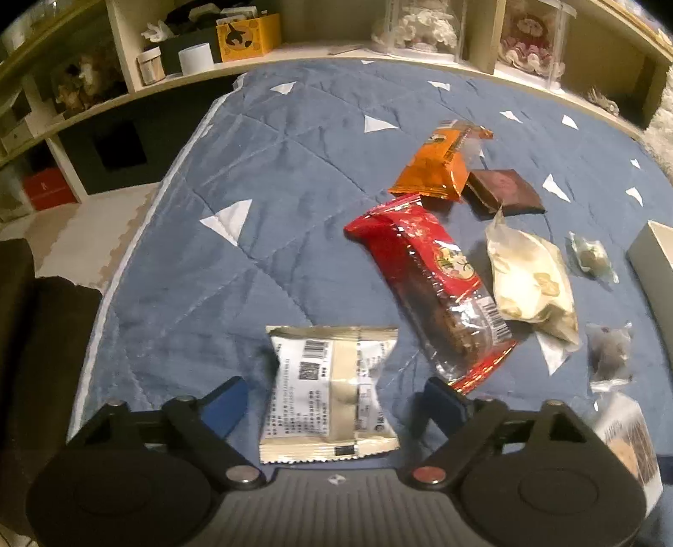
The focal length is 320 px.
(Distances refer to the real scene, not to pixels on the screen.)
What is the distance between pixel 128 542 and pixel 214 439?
0.040 m

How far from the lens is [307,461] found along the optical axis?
12.6cm

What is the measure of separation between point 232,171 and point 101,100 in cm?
60.8

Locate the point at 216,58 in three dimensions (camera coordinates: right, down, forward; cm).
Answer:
(-24.0, -44.8, 50.4)

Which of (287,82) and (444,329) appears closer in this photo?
(444,329)

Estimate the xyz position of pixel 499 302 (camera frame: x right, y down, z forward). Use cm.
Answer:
(9.5, 1.5, 16.7)

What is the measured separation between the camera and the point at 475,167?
0.274 meters

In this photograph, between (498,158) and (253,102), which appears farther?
(253,102)

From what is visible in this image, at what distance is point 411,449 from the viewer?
0.136 metres

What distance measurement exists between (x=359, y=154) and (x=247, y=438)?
236 millimetres

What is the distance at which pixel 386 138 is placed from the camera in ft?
0.940

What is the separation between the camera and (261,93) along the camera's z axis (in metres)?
0.362

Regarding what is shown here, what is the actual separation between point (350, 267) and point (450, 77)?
423mm

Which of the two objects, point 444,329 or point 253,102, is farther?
point 253,102

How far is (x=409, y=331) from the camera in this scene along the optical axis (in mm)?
174

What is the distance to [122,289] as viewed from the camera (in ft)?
0.632

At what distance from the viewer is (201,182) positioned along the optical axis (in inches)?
9.79

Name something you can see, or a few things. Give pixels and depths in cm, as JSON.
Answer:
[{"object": "white barcode packet", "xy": [333, 381], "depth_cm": 13.3}, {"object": "red packet", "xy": [424, 287], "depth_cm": 17.2}, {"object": "blue quilt", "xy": [273, 189], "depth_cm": 23.5}, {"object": "brown packet", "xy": [503, 191], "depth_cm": 24.6}, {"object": "orange packet", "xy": [438, 169], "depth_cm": 22.4}, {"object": "cream bag", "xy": [531, 283], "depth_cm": 17.7}]
